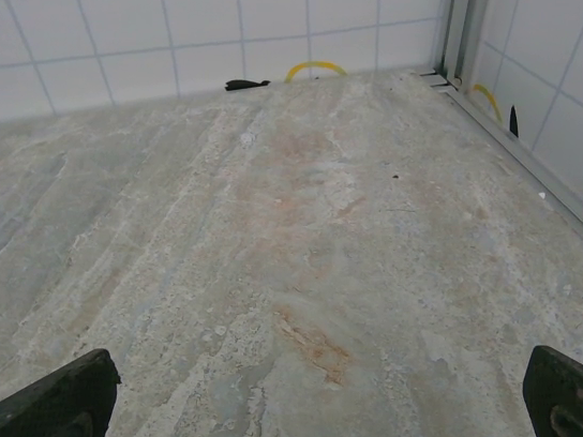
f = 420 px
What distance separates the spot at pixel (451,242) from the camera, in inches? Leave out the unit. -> 10.1
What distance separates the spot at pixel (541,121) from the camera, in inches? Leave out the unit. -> 15.1
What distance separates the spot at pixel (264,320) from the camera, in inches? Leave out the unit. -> 8.9
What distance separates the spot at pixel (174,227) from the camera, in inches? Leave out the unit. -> 11.2
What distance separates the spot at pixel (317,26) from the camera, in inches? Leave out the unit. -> 17.6
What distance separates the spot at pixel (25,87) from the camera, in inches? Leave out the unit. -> 17.2
